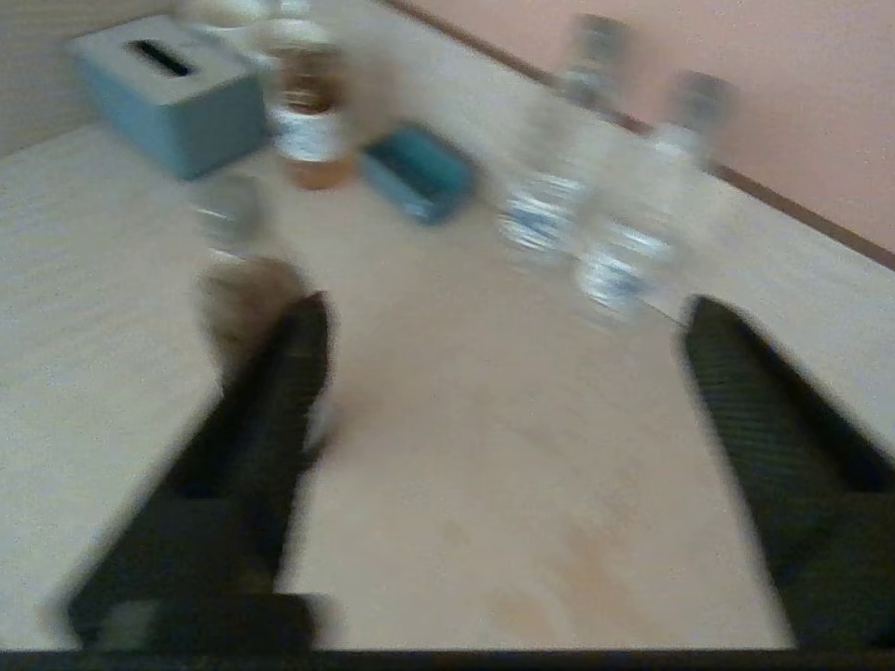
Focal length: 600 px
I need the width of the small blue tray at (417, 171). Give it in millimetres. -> About 83 millimetres.
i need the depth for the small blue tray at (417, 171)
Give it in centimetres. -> Close to 62.9 centimetres.
